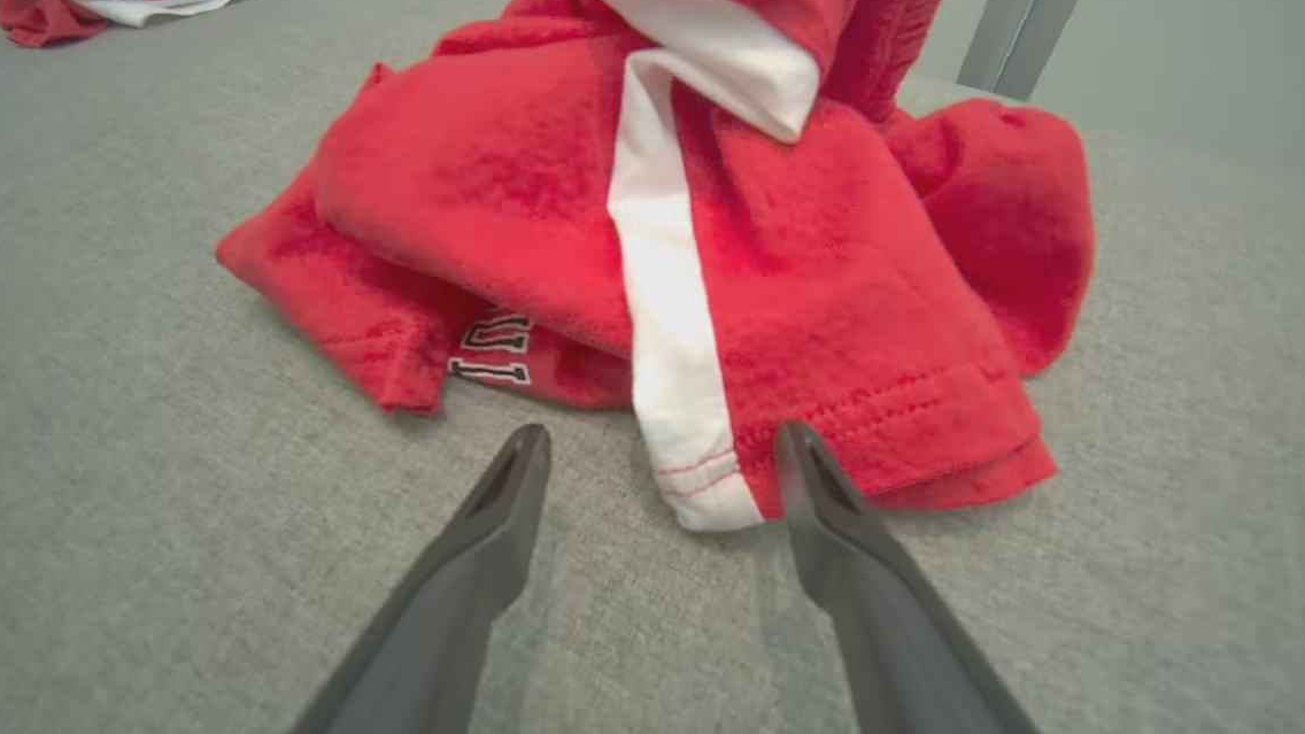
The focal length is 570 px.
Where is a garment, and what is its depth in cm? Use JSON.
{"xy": [549, 190], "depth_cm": 12.4}
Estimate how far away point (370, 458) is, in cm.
13.1
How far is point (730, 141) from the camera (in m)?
0.126
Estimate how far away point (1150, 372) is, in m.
0.150
